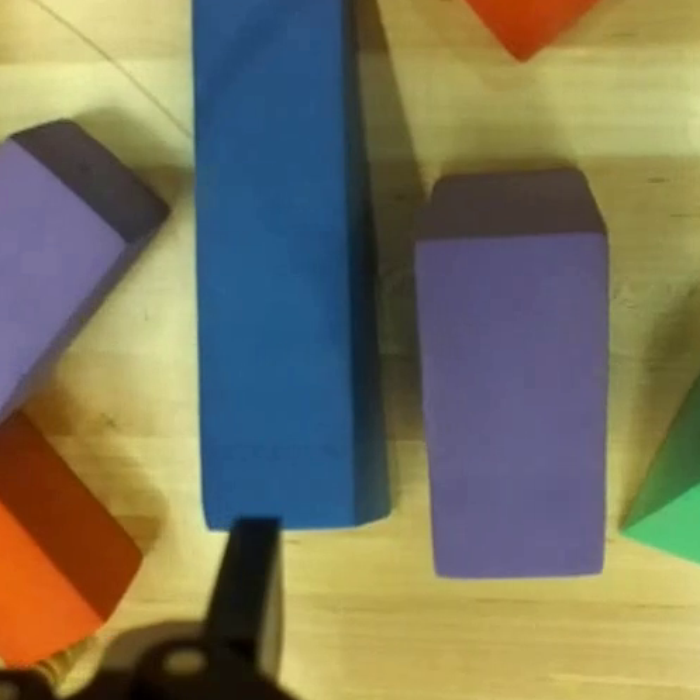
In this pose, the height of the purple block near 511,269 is 0.078 metres.
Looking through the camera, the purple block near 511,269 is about 0.196 metres away.
